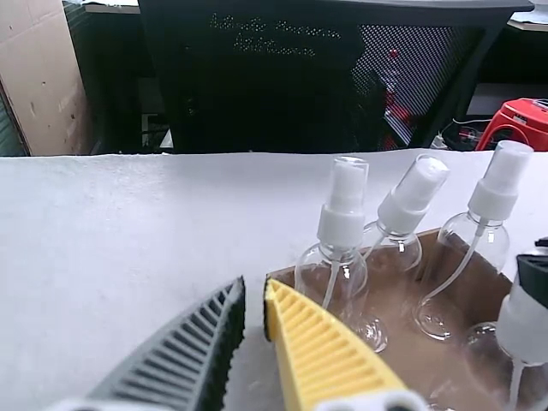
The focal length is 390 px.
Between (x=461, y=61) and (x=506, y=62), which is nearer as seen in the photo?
(x=461, y=61)

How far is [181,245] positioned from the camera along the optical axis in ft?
1.211

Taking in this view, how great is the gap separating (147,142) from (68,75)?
49.3cm

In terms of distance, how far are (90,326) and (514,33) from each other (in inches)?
89.50

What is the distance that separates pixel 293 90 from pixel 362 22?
5.25 inches

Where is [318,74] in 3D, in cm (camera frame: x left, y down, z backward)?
(-6.0, -18.6, -54.4)

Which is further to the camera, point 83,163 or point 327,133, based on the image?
point 327,133

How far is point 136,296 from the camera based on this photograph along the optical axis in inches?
12.51

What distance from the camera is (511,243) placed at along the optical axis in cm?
39.2

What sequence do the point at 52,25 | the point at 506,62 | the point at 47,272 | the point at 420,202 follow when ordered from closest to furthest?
the point at 420,202
the point at 47,272
the point at 52,25
the point at 506,62

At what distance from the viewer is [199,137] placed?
2.108ft

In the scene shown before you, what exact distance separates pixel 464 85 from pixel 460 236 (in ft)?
1.287

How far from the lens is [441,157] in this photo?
1.759ft

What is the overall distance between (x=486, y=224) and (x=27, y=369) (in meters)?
0.315

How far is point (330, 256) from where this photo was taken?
204mm

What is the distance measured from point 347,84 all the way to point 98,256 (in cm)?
40.1

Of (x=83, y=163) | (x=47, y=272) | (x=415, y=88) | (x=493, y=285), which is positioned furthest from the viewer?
(x=415, y=88)

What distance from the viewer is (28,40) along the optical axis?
3.229 ft

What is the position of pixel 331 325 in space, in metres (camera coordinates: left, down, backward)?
(-0.014, 0.031, -0.099)

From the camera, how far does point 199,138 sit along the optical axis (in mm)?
644

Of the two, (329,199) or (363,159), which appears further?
(363,159)

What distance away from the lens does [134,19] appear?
1.478 m

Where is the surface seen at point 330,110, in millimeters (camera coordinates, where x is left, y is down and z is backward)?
(-84, -148, -593)
